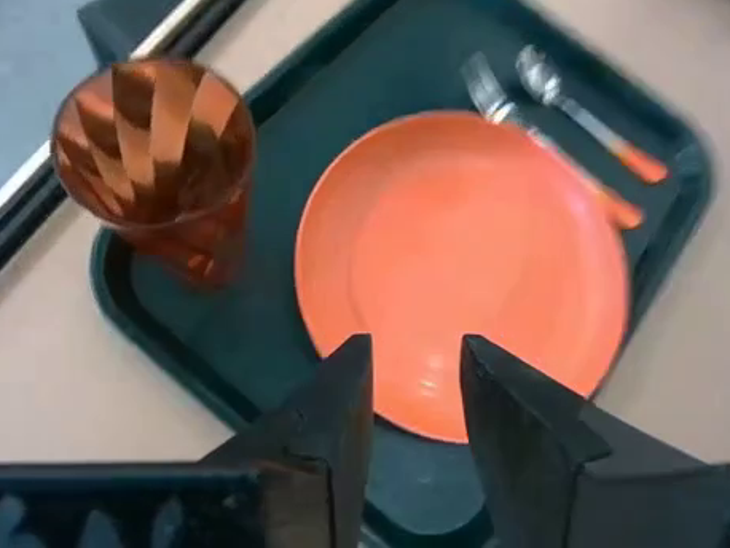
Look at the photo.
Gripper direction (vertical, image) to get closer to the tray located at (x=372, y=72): up.
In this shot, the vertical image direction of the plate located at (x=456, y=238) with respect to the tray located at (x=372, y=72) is down.
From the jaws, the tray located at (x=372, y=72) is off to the left as seen in the photo.
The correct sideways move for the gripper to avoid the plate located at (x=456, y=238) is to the left.
